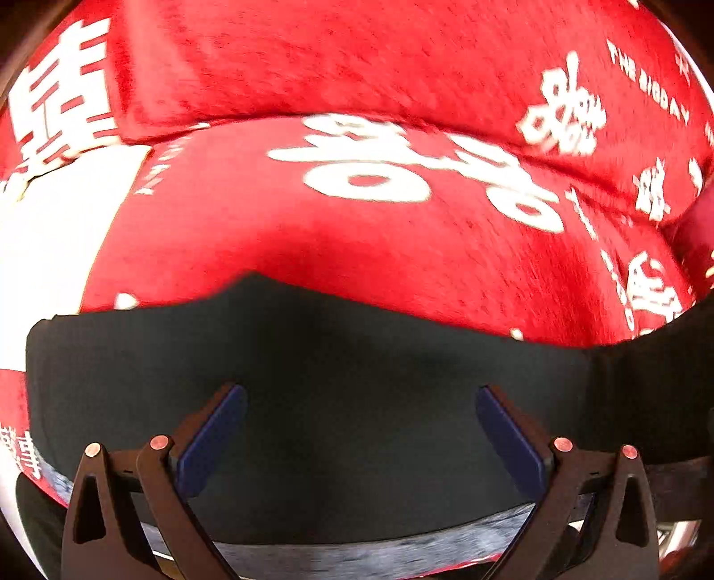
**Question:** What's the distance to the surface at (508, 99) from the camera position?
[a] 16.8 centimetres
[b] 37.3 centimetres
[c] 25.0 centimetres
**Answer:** c

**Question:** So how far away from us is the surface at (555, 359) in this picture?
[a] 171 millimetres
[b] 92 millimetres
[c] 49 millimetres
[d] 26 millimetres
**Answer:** a

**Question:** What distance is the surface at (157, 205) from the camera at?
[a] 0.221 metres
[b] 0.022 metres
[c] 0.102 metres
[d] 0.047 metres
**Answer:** a

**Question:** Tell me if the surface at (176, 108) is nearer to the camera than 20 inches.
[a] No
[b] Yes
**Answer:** b

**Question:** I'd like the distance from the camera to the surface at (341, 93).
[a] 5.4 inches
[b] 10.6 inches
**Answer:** b

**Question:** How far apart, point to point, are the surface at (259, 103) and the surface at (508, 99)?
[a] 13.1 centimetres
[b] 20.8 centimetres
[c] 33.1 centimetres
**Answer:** c

